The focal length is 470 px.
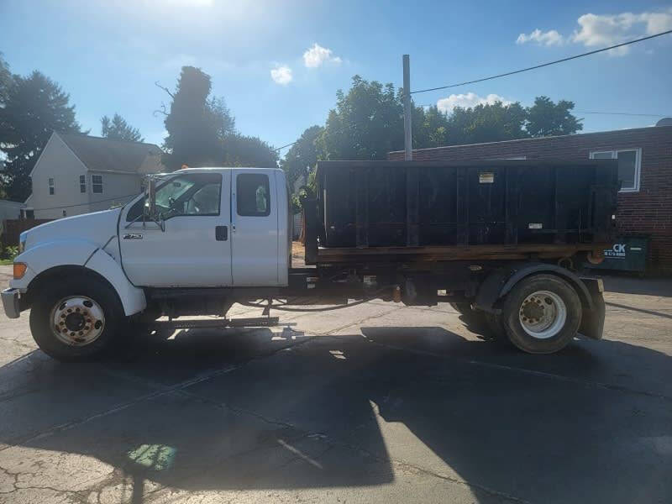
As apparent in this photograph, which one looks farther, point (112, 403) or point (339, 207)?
point (339, 207)

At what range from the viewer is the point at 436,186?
6137mm

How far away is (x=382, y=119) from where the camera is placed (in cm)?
2983

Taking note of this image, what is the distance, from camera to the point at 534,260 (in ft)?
21.2

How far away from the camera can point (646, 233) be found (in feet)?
46.0

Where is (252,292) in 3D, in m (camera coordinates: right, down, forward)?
(-1.12, 0.55, 6.32)

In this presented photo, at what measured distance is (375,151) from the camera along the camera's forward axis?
3019 cm

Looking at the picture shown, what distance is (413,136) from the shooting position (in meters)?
34.5

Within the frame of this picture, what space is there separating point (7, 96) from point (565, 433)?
66394 mm

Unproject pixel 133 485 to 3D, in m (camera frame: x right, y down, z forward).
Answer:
(-1.40, 1.61, 3.27)

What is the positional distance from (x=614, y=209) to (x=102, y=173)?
36.8 m

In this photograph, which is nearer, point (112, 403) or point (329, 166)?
point (112, 403)

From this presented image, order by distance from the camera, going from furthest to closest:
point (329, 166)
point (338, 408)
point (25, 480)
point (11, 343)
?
point (11, 343) → point (329, 166) → point (338, 408) → point (25, 480)

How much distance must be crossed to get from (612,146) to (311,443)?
1436 centimetres

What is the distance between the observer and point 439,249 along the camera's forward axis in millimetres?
6148

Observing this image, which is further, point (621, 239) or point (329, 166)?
point (621, 239)

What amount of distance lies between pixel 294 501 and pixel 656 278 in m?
14.1

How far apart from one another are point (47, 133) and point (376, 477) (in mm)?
65303

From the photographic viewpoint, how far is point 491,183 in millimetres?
6164

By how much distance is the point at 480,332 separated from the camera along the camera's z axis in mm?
7484

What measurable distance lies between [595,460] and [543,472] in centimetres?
47

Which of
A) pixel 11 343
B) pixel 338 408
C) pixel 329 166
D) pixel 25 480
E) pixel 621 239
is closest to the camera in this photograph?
pixel 25 480

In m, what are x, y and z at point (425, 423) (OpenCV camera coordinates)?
(0.79, 1.52, 4.18)
